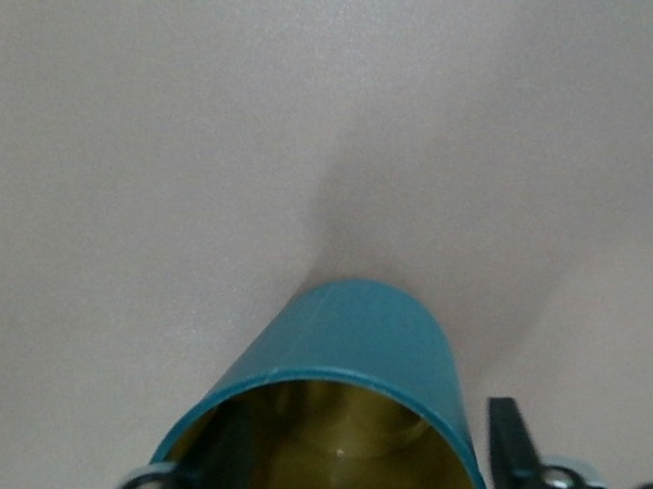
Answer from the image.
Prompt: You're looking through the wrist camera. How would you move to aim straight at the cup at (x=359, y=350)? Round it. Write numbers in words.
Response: Zero centimetres left / three centimetres up.

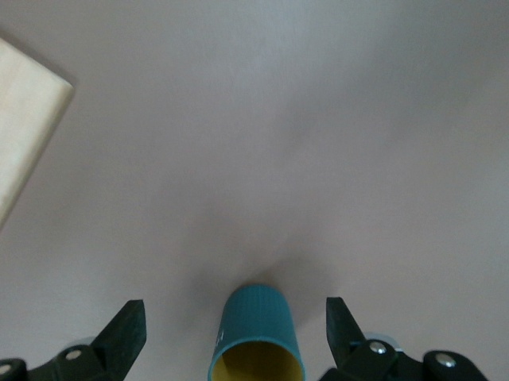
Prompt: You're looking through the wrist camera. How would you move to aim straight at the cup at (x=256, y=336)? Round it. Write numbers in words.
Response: One centimetre right / six centimetres down.

